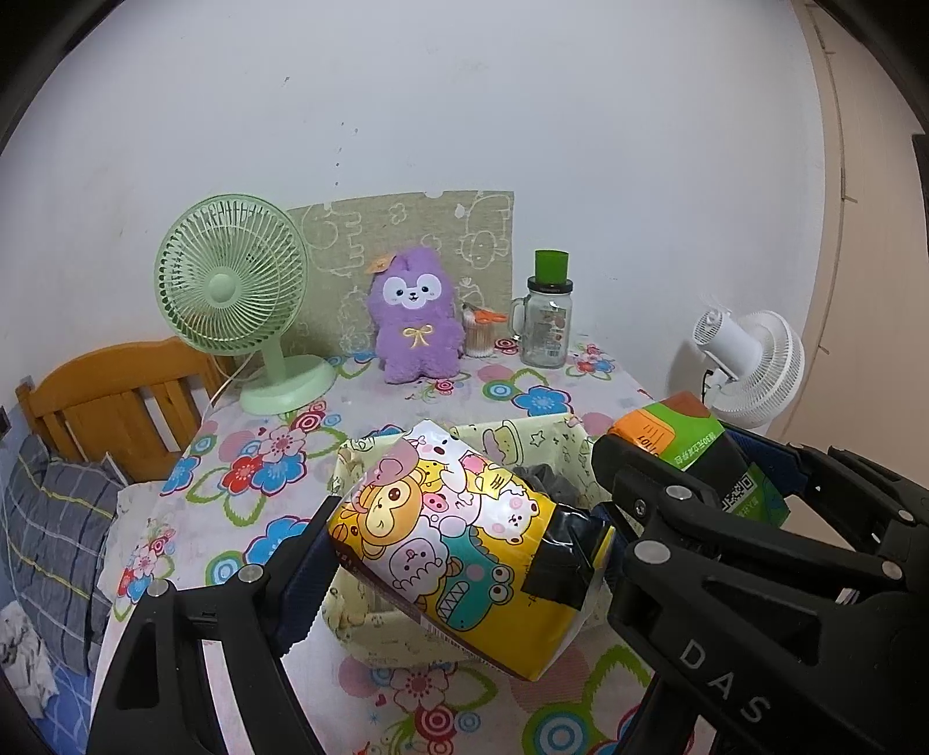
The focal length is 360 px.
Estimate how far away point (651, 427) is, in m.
0.113
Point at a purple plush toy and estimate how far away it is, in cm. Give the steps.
Position in the image: (416, 316)
Opposite edges: (372, 322), (454, 308)
Apparent size = √((454 - 372)² + (322 - 308)²) = 83 px
Physical size ≈ 13.0 cm
Depth = focal length × physical size / apparent size = 360 × 13.0 / 83 = 56.4 cm
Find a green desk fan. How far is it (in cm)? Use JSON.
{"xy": [231, 290], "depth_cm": 33.4}
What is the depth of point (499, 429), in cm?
28.5
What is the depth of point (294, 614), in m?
0.066
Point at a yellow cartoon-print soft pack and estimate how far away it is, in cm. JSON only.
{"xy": [458, 534], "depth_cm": 9.1}
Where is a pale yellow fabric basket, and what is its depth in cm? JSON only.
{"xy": [522, 433], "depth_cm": 29.0}
